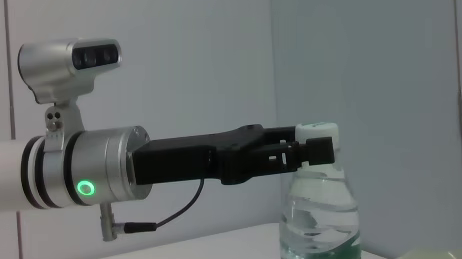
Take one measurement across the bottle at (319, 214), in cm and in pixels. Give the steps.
Real size ≈ 5.3 cm
Edge pixels: (283, 214), (357, 214)
Size in the image = 357 - 283 = 74 px
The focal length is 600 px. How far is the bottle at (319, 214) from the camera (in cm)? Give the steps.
Depth = focal length * real size / size in the image = 600 * 5.3 / 74 = 43.0 cm
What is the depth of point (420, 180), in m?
0.703
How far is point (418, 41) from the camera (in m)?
0.692
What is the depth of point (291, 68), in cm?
93.1
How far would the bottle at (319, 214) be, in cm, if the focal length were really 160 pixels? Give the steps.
Depth = focal length * real size / size in the image = 160 * 5.3 / 74 = 11.5 cm
